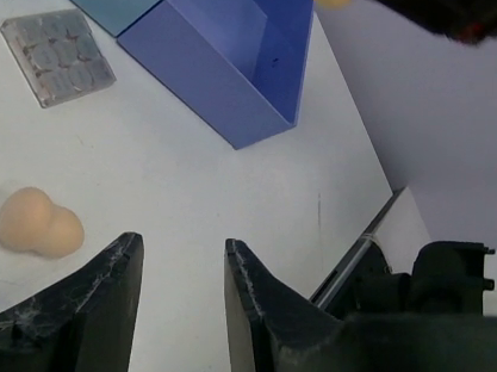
<question>Left/right offset of the tan egg-shaped sponge at 30,224 with respect to the end effector (centimeters)? Answer in JSON. Count right as positive.</question>
<answer>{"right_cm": -9.5}</answer>
<question>Left/right offset of the grey palette at 54,48 with respect to the end effector (centimeters)? Answer in JSON. Count right as positive.</question>
<answer>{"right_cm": -10.4}</answer>
<question>Along the direction of approach, how far does the grey palette at 54,48 lie ahead of the tips (centimeters)? Answer in JSON.</question>
<answer>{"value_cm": 22.5}</answer>
<question>If we only count the gripper's forward direction, how far is the tan egg-shaped sponge at 30,224 from the fingertips (centimeters)? Answer in JSON.</question>
<answer>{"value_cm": 8.1}</answer>
